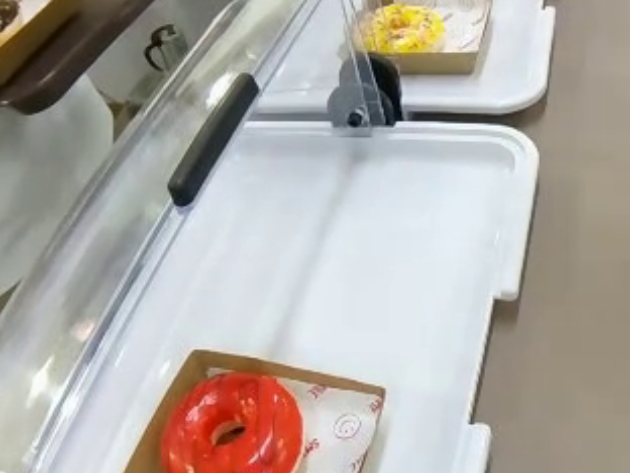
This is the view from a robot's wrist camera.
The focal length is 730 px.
Does point [156, 193] appear deeper in the image than the cardboard boat located at [144, 471]? Nope.
What's the z-distance of the red-glazed donut located at [235, 437] from the camera, in millimetres? 439
Next, the distance between the red-glazed donut located at [235, 437] and the cardboard boat located at [144, 471]. Answer in millimetres. 67
How much distance separates the camera from point [485, 387], in millimetres? 457
